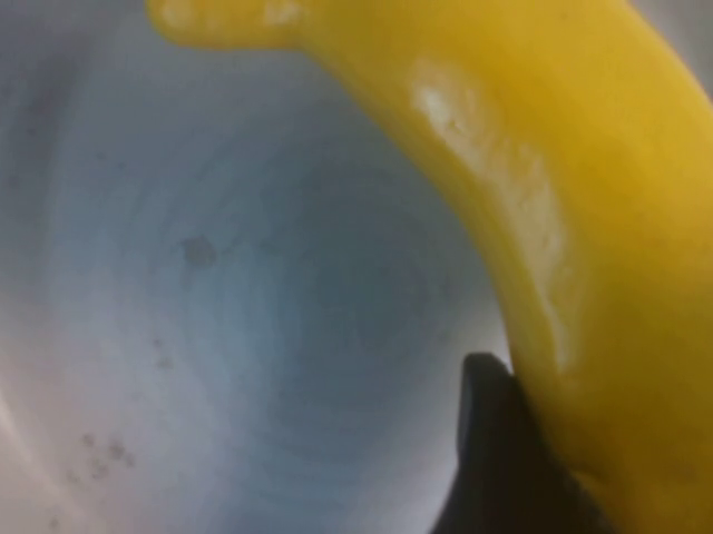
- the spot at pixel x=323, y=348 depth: 16 cm
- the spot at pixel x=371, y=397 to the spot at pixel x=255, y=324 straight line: 3 cm
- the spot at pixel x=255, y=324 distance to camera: 15 cm
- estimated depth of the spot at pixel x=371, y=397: 16 cm
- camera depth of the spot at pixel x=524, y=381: 10 cm
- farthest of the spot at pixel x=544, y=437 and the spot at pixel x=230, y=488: the spot at pixel x=230, y=488
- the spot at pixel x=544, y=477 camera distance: 8 cm
